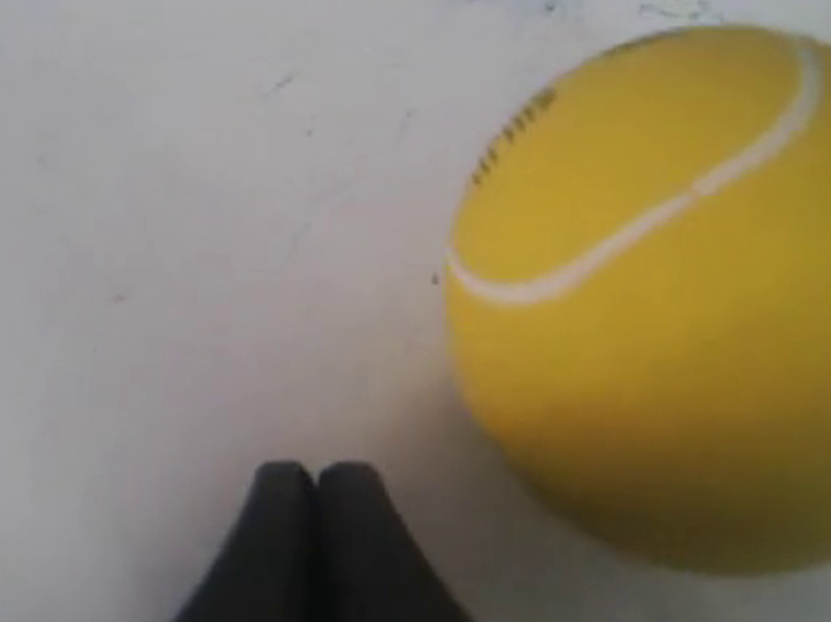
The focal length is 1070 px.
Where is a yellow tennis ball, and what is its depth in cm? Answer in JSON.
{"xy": [725, 251], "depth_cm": 9.9}
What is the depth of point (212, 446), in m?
0.131
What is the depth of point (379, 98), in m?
0.161
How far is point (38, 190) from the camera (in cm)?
14.2
